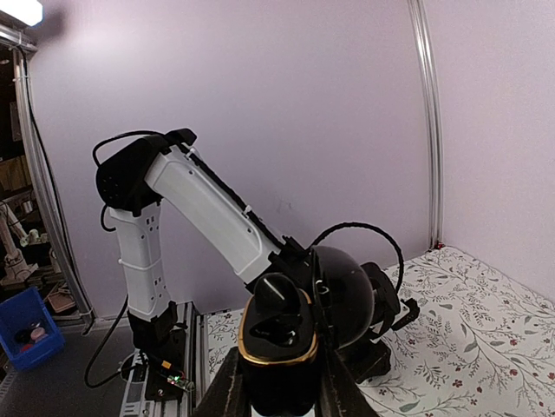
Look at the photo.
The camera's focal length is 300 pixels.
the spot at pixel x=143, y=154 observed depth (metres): 0.310
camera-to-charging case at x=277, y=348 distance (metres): 0.072
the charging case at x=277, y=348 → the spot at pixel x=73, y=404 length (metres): 0.602
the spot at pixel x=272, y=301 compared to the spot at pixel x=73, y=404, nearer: spot at pixel x=272, y=301
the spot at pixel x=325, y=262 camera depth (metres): 0.099
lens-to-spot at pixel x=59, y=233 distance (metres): 0.584
